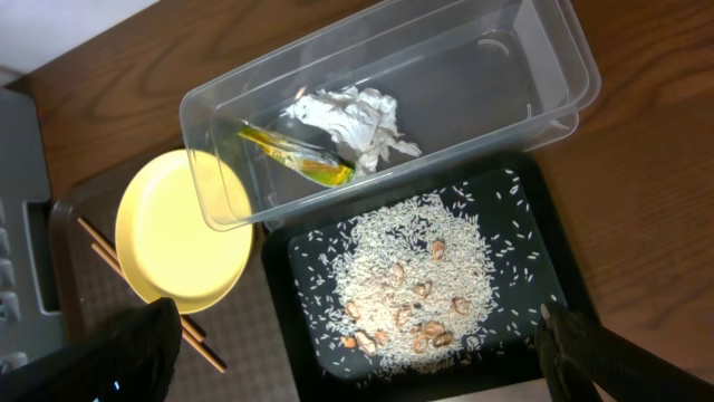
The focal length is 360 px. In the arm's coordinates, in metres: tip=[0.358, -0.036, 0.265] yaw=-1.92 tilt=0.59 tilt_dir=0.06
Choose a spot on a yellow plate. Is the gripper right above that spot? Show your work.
Yellow plate: at (182, 258)
Going straight down, the gripper lands at: (427, 263)
Error right in the picture ≈ -0.285 m
Error up in the picture ≈ -0.001 m
Picture right, in the arm's axes = (cos(yaw), sin(yaw)) = (cos(-1.92), sin(-1.92)) = (-0.342, -0.940)
Picture up, in the arm's axes = (-sin(yaw), cos(yaw)) = (0.940, -0.342)
Move = error right × picture right + error up × picture up = -0.285 × (-0.342, -0.940) + (-0.001) × (0.940, -0.342) = (0.097, 0.268) m
Target = tip + move = (0.358, -0.036) + (0.097, 0.268) = (0.455, 0.232) m
Length of the move = √(0.097² + 0.268²) = 0.285 m
Lined up (within 0.02 m)? 0.285 ≥ 0.02, so no
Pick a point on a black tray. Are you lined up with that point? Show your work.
Black tray: at (504, 171)
Going straight down, the gripper lands at: (427, 263)
Error right in the picture ≈ 0.074 m
Error up in the picture ≈ 0.088 m
Picture right, in the arm's axes = (cos(yaw), sin(yaw)) = (cos(-1.92), sin(-1.92)) = (-0.342, -0.940)
Picture up, in the arm's axes = (-sin(yaw), cos(yaw)) = (0.940, -0.342)
Move = error right × picture right + error up × picture up = 0.074 × (-0.342, -0.940) + 0.088 × (0.940, -0.342) = (0.057, -0.100) m
Target = tip + move = (0.358, -0.036) + (0.057, -0.100) = (0.415, -0.136) m
Length of the move = √(0.057² + (-0.100)²) = 0.115 m
Lined up (within 0.02 m)? 0.115 ≥ 0.02, so no
